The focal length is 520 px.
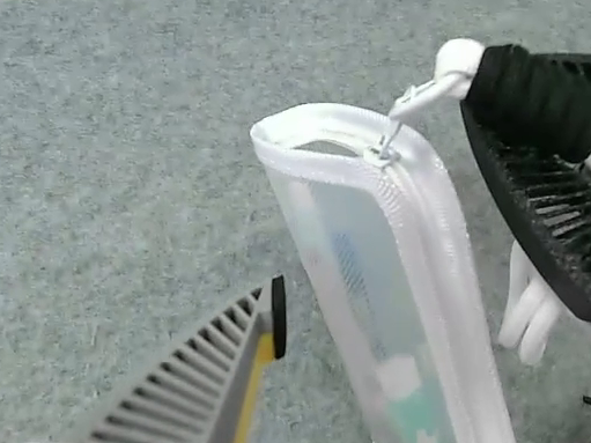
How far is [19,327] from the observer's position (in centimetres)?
32.0

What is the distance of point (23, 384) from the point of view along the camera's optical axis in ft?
1.008

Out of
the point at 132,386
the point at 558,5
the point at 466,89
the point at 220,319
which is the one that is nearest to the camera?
the point at 132,386

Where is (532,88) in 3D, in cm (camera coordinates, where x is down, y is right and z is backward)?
(-3.4, 6.0, -13.3)

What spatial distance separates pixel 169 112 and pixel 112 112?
0.040 m

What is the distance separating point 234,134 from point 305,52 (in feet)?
0.333

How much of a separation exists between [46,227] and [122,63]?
0.468ft

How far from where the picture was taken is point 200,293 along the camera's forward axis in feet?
1.115

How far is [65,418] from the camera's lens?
30.3 cm

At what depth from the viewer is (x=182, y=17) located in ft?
1.421

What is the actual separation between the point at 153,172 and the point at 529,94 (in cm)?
28.8

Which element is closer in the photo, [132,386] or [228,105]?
[132,386]

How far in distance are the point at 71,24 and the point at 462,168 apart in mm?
327

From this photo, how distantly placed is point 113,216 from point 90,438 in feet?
0.953

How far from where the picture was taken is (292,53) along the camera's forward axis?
43.1cm

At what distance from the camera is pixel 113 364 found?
0.317 meters

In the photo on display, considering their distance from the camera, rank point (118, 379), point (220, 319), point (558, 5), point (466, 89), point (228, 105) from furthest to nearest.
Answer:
1. point (558, 5)
2. point (228, 105)
3. point (118, 379)
4. point (466, 89)
5. point (220, 319)

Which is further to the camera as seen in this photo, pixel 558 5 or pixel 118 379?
pixel 558 5

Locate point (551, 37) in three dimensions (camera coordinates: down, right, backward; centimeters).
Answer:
(-16.8, 23.3, -47.4)

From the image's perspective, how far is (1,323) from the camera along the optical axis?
32.0cm

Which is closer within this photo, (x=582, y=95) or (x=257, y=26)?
(x=582, y=95)

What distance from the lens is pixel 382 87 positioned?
427 millimetres

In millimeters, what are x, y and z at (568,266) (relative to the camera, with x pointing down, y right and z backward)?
(11, 66, -127)
